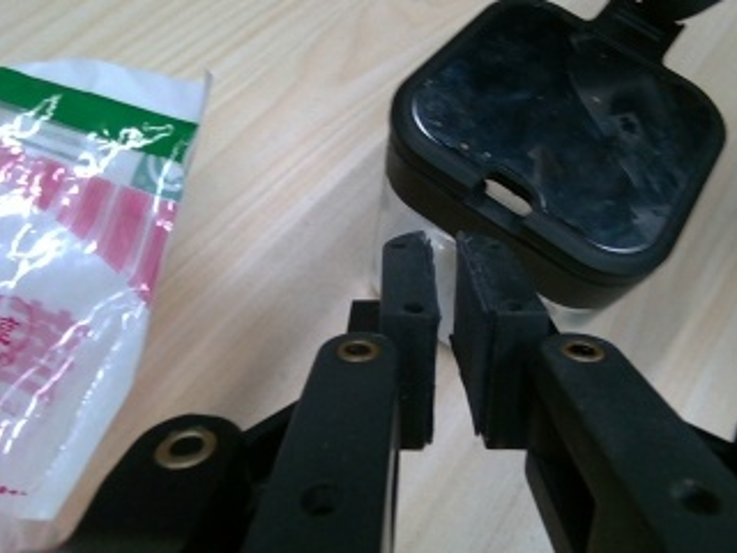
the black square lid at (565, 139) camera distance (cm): 11.6
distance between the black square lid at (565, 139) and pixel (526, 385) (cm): 7.0
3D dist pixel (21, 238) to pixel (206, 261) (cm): 6.4
